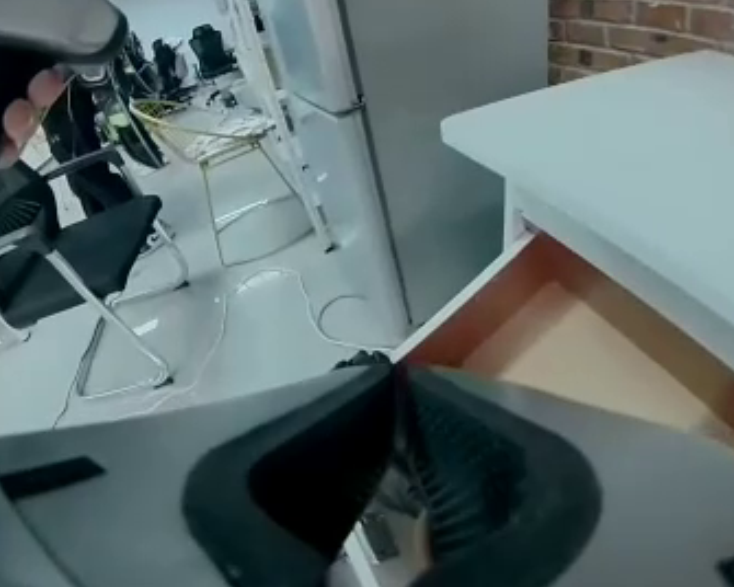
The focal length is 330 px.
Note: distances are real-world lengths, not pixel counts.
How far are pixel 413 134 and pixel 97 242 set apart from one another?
980 millimetres

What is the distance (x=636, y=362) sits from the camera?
28.0cm

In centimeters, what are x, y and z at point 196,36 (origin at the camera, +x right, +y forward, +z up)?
(-248.5, 341.0, 331.7)

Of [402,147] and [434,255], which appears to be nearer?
[402,147]

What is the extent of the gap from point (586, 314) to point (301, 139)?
851 millimetres

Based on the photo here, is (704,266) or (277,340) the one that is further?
(277,340)

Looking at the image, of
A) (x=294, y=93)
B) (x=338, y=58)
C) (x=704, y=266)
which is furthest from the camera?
(x=294, y=93)

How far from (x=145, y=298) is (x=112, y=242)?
0.556 m

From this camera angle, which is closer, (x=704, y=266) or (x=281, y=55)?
(x=704, y=266)

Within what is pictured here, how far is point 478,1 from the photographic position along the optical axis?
0.422 metres

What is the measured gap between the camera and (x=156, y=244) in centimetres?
159.9

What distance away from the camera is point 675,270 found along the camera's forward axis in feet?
0.373

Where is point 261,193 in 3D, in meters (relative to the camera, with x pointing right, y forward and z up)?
(-0.598, 1.766, 0.532)

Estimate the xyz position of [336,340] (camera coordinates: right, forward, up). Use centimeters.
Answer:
(-9.4, 105.7, -14.6)

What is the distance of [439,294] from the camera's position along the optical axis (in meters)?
0.921

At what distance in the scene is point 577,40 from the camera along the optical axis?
51.1 centimetres

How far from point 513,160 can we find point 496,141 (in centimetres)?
3.0

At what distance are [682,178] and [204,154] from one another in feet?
4.177

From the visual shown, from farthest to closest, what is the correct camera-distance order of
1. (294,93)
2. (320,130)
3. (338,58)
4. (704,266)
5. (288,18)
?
(294,93)
(320,130)
(288,18)
(338,58)
(704,266)

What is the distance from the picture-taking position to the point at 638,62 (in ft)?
1.384

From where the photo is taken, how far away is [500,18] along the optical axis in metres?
0.460

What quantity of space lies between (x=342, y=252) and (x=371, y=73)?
0.723 m

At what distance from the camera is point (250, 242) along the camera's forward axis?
4.872ft
